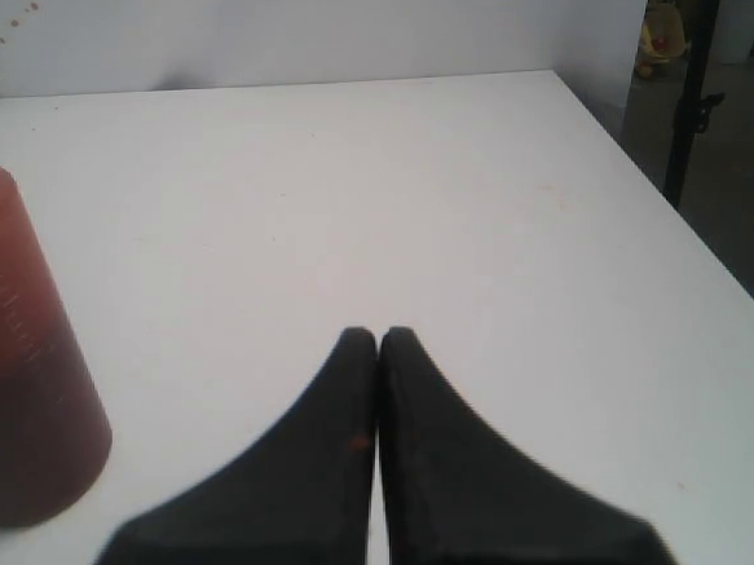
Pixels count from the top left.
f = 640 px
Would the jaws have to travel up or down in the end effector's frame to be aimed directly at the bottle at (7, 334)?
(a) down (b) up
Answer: a
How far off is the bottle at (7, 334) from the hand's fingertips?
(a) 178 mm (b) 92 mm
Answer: a
